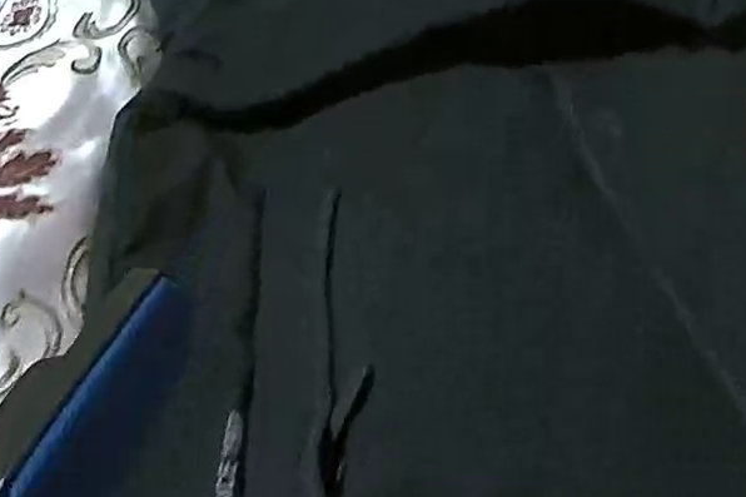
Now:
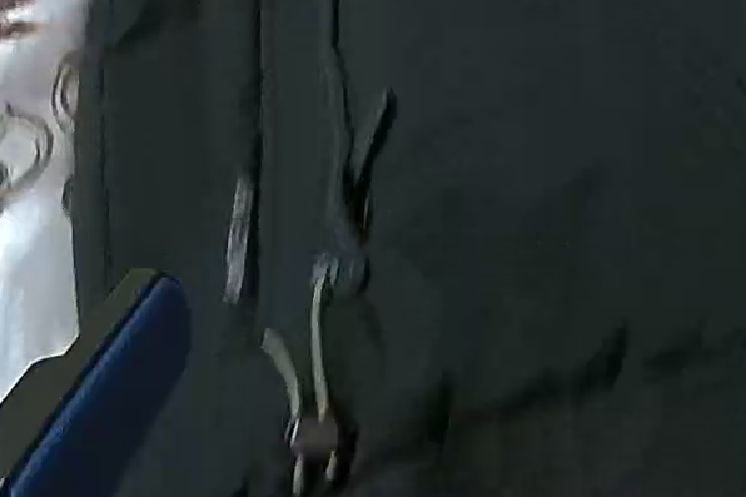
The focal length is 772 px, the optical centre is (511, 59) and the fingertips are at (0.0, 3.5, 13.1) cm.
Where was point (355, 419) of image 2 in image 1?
out of view
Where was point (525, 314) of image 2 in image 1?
out of view
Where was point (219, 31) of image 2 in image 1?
[221, 242]
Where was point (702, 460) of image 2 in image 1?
out of view
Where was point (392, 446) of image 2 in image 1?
out of view
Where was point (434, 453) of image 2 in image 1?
out of view
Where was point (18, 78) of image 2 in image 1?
[31, 261]
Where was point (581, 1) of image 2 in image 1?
[562, 265]
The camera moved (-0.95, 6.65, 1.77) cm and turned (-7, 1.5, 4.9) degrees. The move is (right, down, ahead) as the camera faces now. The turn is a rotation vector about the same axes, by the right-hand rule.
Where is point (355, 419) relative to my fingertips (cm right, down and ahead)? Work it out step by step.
Same point in image 1: out of view, so can't triangulate
Depth: about 15.7 cm
Right of the camera: about -3.5 cm
Down from the camera: about 8.1 cm
Offset = (right, down, depth) - fingertips = (-3.5, 8.1, 15.7) - (0.0, 3.5, 13.1) = (-3.5, 4.6, 2.6) cm
Would closing now pinch that exact spot? no
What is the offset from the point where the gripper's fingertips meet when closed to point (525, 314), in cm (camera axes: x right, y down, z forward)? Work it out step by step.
Same point in image 1: out of view, so can't triangulate
Depth: about 18.6 cm
Right of the camera: about 0.3 cm
Down from the camera: about 6.4 cm
Offset = (right, down, depth) - fingertips = (0.3, 6.4, 18.6) - (0.0, 3.5, 13.1) = (0.3, 2.9, 5.5) cm
Would closing now pinch that exact spot? no
